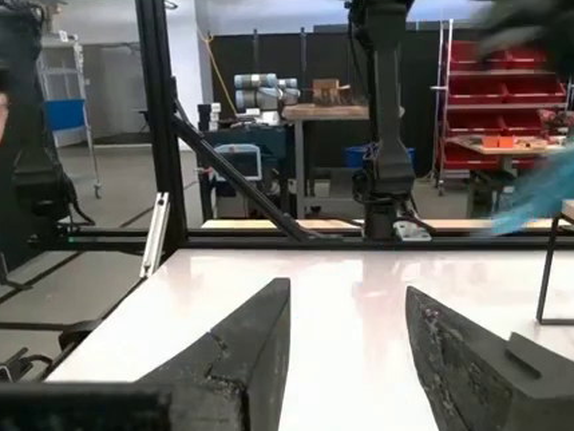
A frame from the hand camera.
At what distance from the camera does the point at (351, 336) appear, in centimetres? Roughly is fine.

Roughly 48 cm from the viewpoint.

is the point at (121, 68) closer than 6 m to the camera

Yes.

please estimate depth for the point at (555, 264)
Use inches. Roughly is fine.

I'd estimate 25 in.

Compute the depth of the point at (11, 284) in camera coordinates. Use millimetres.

Roughly 2736 mm.

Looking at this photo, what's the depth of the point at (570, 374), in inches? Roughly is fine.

Somewhere near 2 in.

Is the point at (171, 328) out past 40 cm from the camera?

Yes.

